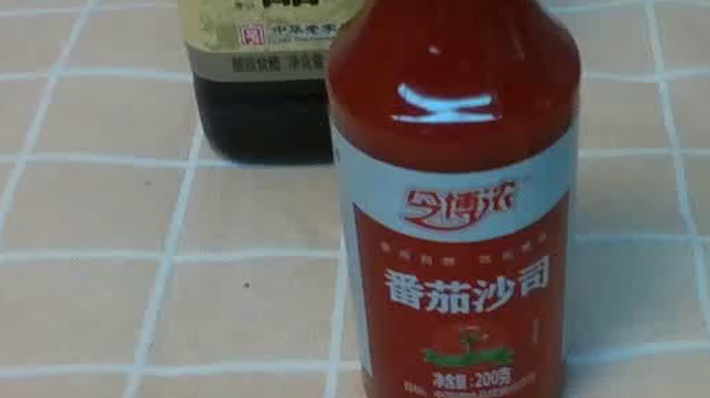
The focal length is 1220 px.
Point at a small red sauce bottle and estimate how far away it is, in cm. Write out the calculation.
Location: (451, 60)
Opposite edges: (328, 69), (580, 69)
Size in the image = 580 - 328 = 252 px
Physical size ≈ 4.6 cm
Depth = focal length * physical size / size in the image = 1220 * 4.6 / 252 = 22.3 cm
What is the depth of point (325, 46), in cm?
32.7
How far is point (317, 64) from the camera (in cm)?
33.0
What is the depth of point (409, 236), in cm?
23.0
